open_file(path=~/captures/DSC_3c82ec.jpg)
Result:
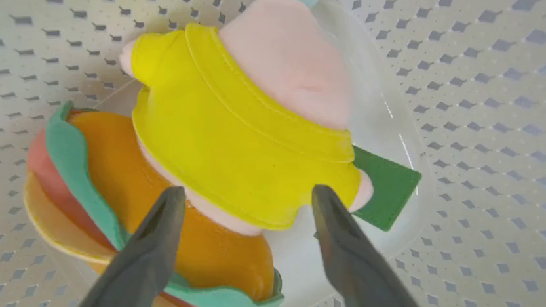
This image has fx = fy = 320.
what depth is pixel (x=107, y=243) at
about 12.5 cm
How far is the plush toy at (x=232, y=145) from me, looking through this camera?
about 13.7 cm
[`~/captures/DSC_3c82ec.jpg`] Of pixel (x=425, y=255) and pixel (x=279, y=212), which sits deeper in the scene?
pixel (x=425, y=255)
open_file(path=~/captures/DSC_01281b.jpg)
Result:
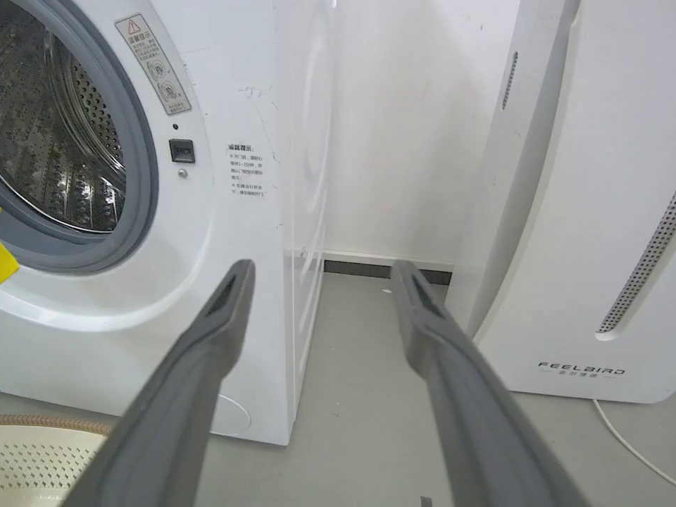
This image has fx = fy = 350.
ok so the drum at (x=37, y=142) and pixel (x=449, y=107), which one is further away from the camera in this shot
pixel (x=449, y=107)
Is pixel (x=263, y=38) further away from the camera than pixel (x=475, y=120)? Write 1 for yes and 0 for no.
0
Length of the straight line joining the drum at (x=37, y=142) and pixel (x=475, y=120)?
about 81.3 cm
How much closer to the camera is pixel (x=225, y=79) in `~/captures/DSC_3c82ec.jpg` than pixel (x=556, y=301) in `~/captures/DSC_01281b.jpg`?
39.0 cm
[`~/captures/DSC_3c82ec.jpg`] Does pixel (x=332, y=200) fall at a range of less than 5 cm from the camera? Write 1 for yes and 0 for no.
0
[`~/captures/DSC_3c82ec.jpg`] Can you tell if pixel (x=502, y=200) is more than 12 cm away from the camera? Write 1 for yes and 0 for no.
1
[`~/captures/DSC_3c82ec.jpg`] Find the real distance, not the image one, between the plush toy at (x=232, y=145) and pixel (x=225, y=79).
about 2.9 cm
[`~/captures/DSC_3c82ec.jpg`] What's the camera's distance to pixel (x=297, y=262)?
about 22.5 cm
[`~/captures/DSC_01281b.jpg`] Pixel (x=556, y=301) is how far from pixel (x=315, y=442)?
about 43.9 cm
